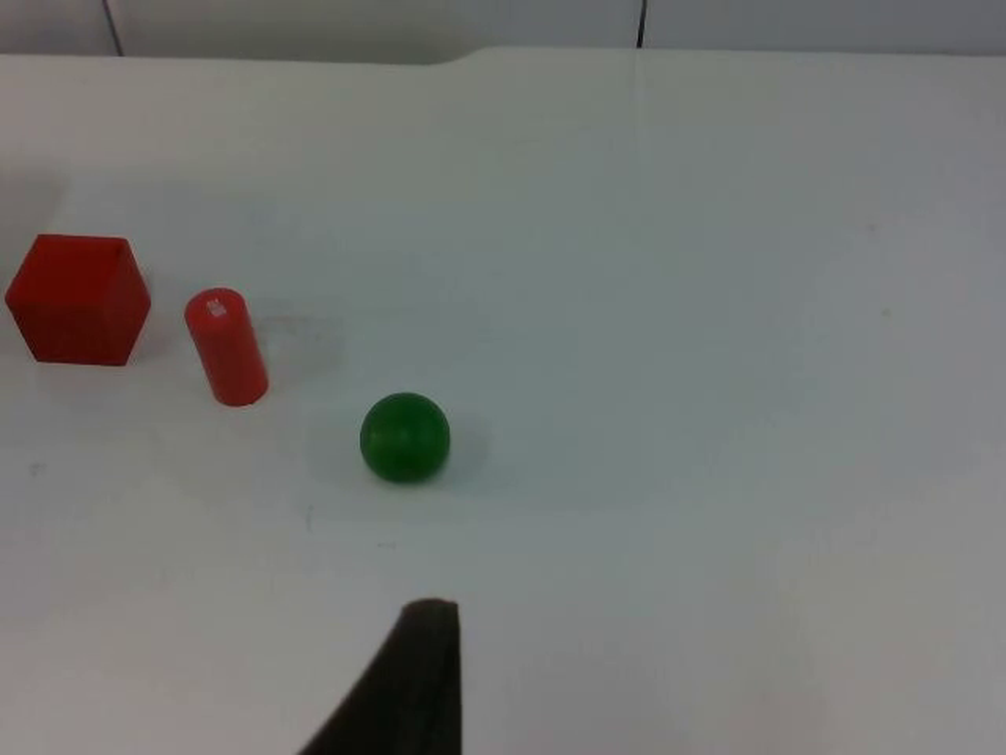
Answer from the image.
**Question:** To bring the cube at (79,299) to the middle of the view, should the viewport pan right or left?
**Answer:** left

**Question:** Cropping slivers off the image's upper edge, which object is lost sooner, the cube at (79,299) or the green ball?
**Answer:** the cube

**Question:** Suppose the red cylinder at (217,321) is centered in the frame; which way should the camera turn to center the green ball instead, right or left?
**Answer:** right

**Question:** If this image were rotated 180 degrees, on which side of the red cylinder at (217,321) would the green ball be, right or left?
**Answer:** left

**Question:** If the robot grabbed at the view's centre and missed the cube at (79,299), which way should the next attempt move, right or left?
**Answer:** left

